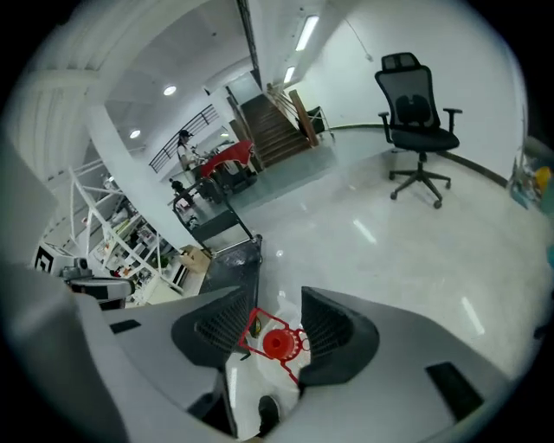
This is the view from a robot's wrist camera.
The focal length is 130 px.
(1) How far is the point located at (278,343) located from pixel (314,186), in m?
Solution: 1.3 m
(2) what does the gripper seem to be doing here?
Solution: holding or grasping a red object
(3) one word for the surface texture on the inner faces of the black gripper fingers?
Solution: ribbed
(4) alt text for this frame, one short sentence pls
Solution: Fisheye view from a gripper in a bright indoor space with an office chair, a staircase and cluttered shelves.
